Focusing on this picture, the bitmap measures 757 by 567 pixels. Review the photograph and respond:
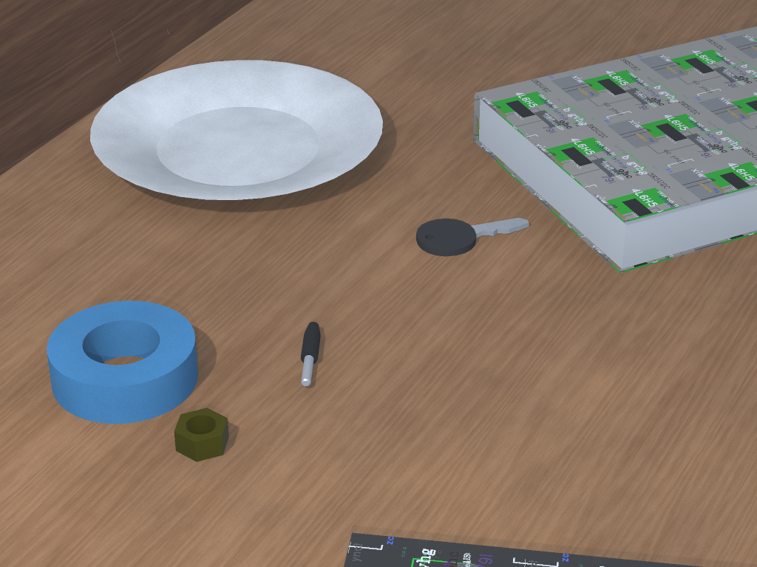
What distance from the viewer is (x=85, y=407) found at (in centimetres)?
70.8

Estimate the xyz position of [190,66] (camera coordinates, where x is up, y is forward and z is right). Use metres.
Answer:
(0.118, 0.944, -0.102)

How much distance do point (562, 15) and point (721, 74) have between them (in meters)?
0.153

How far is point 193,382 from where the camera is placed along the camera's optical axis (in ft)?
2.382

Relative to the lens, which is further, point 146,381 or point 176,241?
point 176,241

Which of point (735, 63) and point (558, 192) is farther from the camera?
point (735, 63)

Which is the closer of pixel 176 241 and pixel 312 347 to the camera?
pixel 312 347

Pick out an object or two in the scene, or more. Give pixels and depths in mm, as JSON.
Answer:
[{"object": "plate", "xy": [236, 130], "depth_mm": 907}, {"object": "nut", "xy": [201, 434], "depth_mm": 687}]

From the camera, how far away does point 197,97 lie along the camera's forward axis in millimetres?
928

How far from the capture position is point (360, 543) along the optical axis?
630mm

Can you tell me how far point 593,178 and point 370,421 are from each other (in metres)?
0.182

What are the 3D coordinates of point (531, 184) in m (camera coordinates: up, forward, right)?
(0.049, 0.862, 0.076)

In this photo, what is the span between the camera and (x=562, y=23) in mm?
1022

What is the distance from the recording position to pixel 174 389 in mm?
713

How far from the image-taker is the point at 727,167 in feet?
2.701

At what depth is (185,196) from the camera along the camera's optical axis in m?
0.829

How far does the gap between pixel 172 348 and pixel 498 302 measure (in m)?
0.153

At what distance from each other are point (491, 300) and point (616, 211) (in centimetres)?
7.0
